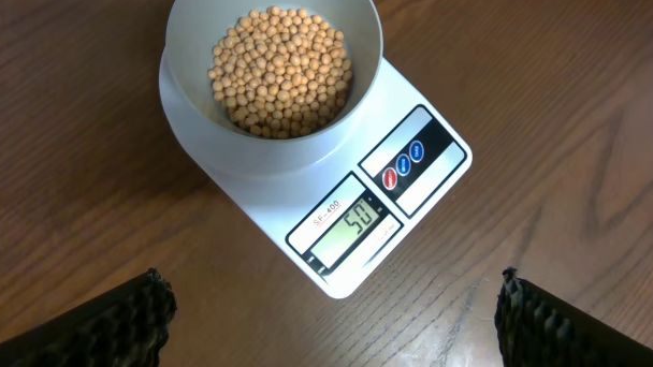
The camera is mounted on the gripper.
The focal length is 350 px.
**Left or right of the gripper: the display at 362,216?**
right

**how far forward must the claw go to be level with the white scale at 336,210
Roughly is fine.**
about 139 mm

**How far should I advance the hand so its fingertips are level with the display at 362,216? Roughly is fine.**
about 139 mm

